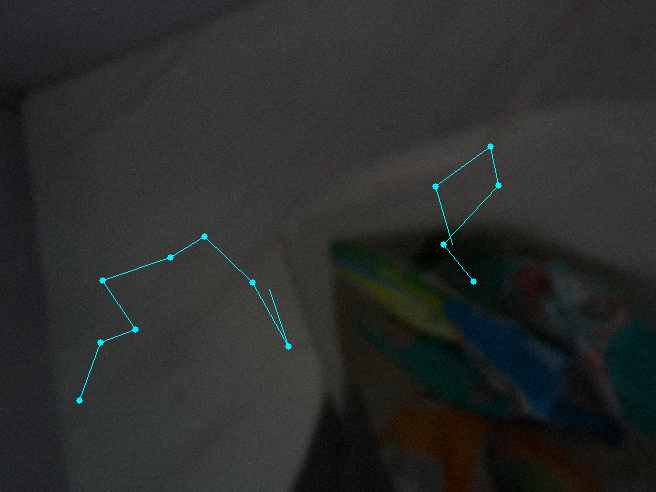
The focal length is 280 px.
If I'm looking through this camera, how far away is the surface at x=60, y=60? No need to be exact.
about 0.45 m

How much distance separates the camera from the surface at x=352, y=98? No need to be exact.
about 0.36 m

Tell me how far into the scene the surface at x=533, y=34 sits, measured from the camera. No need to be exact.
about 0.32 m

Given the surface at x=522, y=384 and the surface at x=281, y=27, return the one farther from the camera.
the surface at x=281, y=27

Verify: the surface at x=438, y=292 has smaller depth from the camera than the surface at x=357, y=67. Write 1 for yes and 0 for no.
1

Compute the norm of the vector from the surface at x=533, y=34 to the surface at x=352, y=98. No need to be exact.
about 0.23 m

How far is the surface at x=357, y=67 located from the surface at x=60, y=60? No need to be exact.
about 0.46 m

